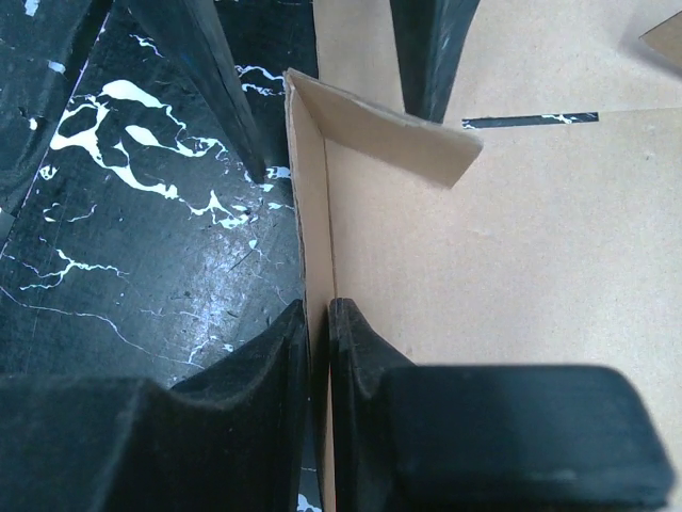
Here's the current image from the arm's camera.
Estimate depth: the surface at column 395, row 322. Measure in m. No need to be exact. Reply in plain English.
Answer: Along the camera's viewing axis, the surface at column 395, row 322 is 0.17 m out.
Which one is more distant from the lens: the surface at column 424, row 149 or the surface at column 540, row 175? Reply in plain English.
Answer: From the camera's viewpoint, the farther of the surface at column 424, row 149 and the surface at column 540, row 175 is the surface at column 540, row 175.
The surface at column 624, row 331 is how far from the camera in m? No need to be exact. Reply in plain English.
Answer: From the lens, the surface at column 624, row 331 is about 0.18 m away.
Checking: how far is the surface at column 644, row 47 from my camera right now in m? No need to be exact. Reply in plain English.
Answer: The surface at column 644, row 47 sits 0.18 m from the camera.
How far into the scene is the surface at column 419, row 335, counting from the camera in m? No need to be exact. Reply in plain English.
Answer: The depth of the surface at column 419, row 335 is 0.17 m.
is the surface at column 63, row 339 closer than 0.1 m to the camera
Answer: no
